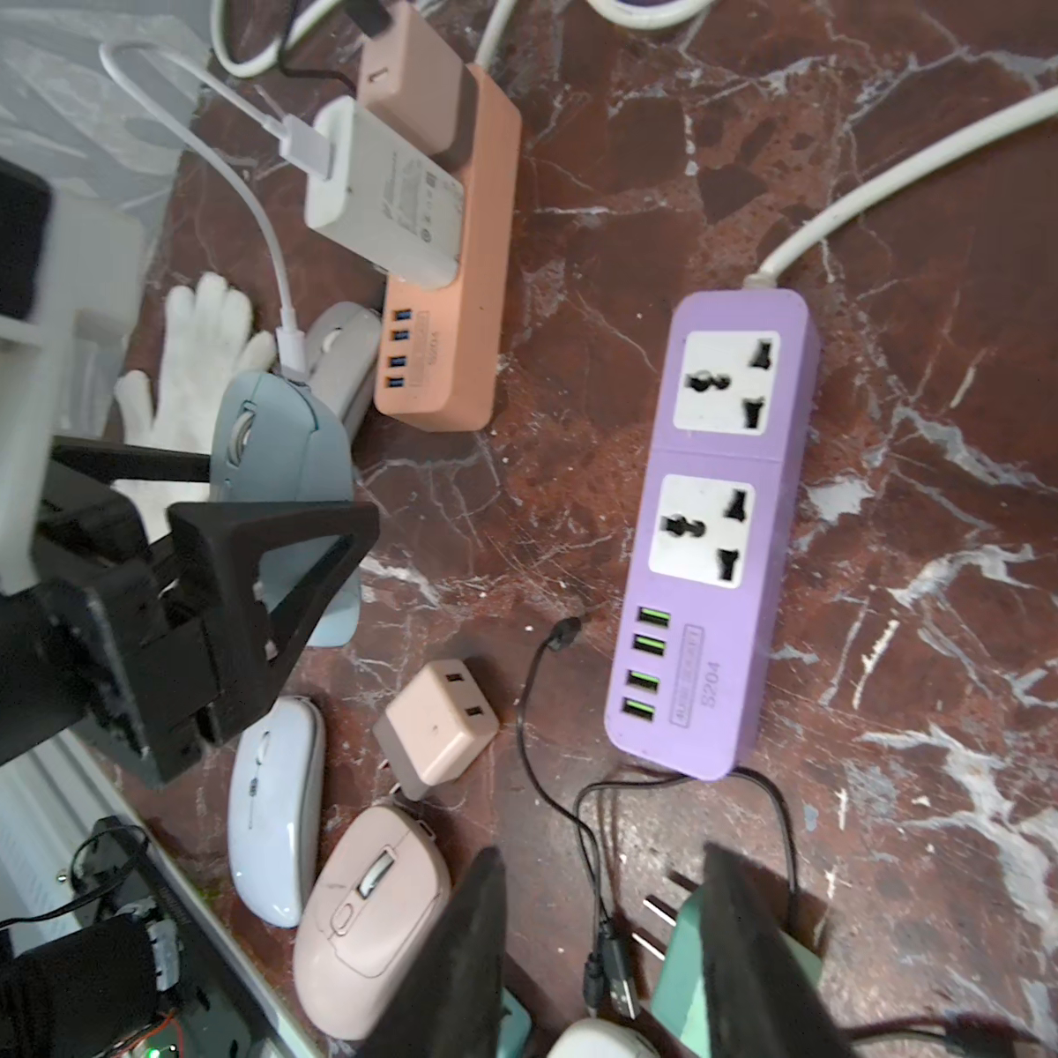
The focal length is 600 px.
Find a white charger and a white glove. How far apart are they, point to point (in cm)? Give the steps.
White charger: pixel (385, 207), depth ~ 23.8 cm
White glove: pixel (209, 354), depth ~ 40.9 cm
Difference in the image plane ~ 18.2 cm
Depth difference = 40.9 - 23.8 = 17.1 cm
Straight-line distance = sqrt(difference in the image plane**2 + depth difference**2) = sqrt(18.2**2 + 17.1**2) = 25.0 cm
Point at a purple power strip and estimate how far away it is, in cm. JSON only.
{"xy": [738, 380], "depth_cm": 20.9}
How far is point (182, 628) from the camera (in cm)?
15.6
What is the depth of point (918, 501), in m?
0.207
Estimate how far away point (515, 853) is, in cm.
26.7
